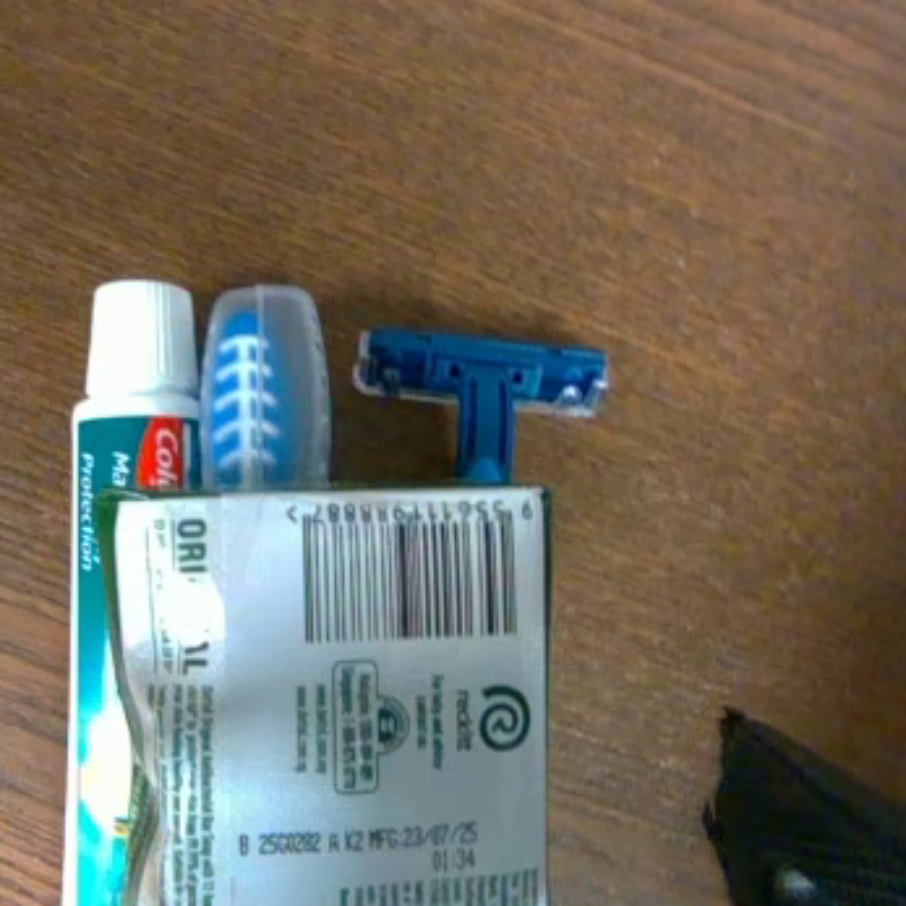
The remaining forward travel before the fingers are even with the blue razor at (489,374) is 7 cm.
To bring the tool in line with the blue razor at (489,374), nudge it right.
